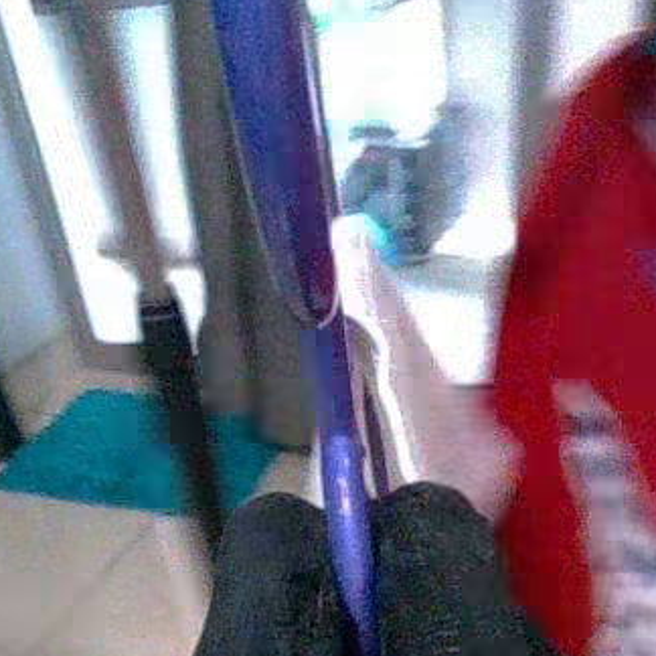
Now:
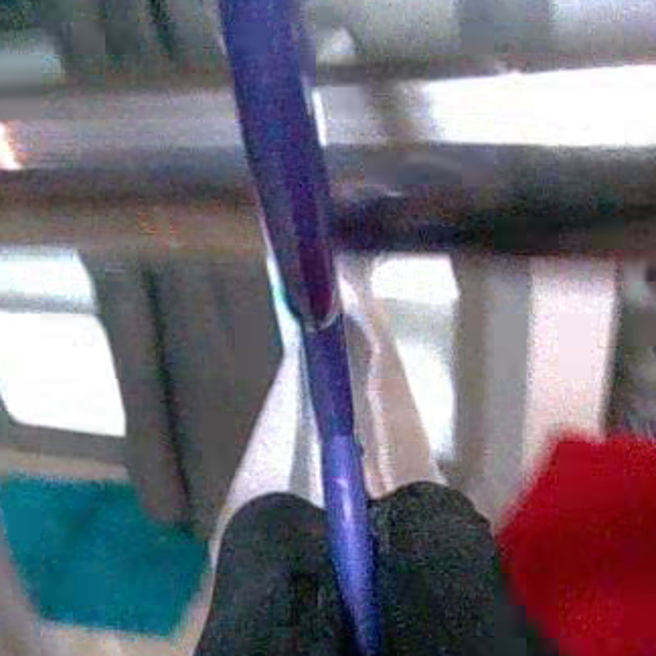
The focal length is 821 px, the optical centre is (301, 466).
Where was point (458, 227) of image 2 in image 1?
moved
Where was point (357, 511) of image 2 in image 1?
on the gripper
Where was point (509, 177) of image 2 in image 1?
out of view
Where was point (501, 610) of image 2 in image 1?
on the gripper
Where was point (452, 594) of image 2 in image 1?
on the gripper
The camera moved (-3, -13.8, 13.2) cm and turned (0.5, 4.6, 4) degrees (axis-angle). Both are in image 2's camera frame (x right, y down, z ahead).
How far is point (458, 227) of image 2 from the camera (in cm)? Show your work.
Same point in image 1: it moved, so can't triangulate
Depth ≈ 9.6 cm
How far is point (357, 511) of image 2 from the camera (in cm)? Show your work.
Same point in image 1: it moves with the camera, so can't triangulate
Depth ≈ 8.2 cm
